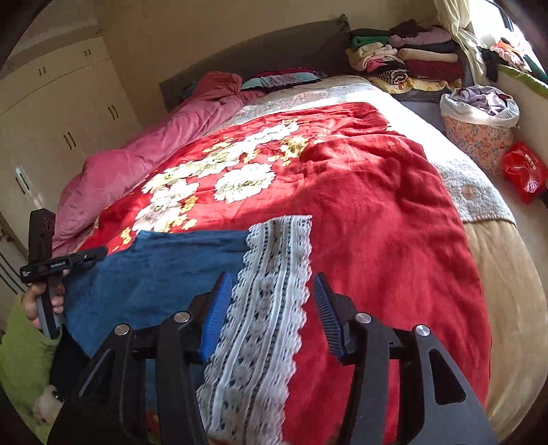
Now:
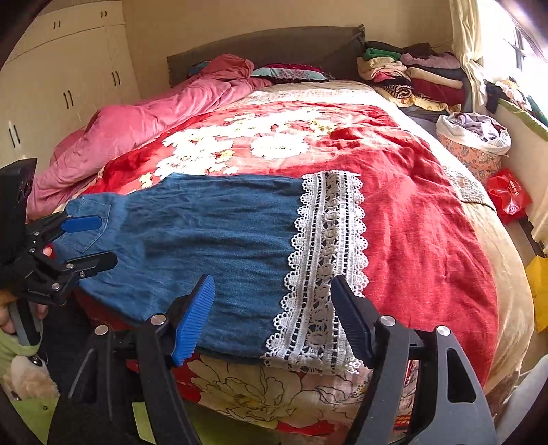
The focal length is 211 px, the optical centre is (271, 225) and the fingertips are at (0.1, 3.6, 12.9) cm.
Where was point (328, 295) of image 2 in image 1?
[246, 377]
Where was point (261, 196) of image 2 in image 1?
[204, 258]
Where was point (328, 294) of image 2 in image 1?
[247, 376]
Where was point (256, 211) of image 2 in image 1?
[199, 276]
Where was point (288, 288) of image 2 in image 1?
[211, 358]
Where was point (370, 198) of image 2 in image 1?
[325, 255]
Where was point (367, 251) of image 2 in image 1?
[303, 330]
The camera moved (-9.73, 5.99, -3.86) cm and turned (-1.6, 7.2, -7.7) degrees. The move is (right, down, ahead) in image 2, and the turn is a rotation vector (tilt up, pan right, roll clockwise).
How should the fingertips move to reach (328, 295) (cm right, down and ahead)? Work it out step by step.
Same point in image 1: (246, 377)
Lens distortion: too large to triangulate
Depth by eye ≈ 14.4 cm
Right of the camera ≈ 4.1 cm
Down from the camera ≈ 5.1 cm
Offset = (right, down, depth) − fingertips = (4.1, 5.1, 14.4) − (0.1, 3.6, 12.9) = (4.0, 1.5, 1.5) cm
Between the fingers? maybe
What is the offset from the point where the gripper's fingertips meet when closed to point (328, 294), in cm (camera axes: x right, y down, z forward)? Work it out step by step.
Same point in image 1: (247, 376)
Lens distortion: too large to triangulate
Depth by eye ≈ 14.5 cm
Right of the camera ≈ 4.2 cm
Down from the camera ≈ 5.1 cm
Offset = (right, down, depth) − fingertips = (4.2, 5.1, 14.5) − (0.1, 3.6, 12.9) = (4.1, 1.5, 1.6) cm
Between the fingers? maybe
